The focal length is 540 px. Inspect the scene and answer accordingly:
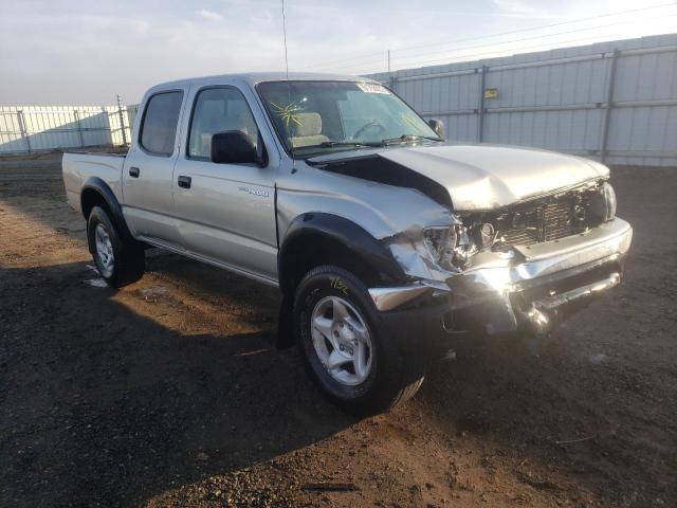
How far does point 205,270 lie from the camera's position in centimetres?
655

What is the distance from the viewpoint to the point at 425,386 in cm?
349

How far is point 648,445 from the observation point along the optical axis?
9.08 feet

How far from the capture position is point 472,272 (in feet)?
8.66

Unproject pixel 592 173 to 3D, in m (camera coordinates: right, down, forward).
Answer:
(1.61, -0.51, 3.40)

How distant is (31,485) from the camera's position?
104 inches

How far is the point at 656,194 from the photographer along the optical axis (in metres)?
10.2

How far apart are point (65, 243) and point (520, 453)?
7.56m

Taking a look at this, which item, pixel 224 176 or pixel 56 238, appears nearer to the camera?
pixel 224 176

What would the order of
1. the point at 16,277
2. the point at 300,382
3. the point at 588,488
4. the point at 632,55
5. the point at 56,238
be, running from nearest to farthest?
the point at 588,488 → the point at 300,382 → the point at 16,277 → the point at 56,238 → the point at 632,55

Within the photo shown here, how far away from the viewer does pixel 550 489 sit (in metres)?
2.50

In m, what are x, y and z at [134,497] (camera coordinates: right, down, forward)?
(-0.96, 1.15, 2.55)

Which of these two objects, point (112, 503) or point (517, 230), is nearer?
point (112, 503)

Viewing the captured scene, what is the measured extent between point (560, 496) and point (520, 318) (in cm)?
83

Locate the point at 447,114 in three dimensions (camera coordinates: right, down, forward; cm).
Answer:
(303, -385, 1491)

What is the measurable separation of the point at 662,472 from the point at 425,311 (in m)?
1.35

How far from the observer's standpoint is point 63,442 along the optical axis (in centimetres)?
300

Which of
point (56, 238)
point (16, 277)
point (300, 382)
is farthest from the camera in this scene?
point (56, 238)

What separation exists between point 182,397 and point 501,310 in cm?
209

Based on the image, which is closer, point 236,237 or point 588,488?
point 588,488

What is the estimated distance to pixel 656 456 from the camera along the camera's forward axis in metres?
2.68

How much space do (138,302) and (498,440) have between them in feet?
12.6

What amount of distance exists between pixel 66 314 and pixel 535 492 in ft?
14.3
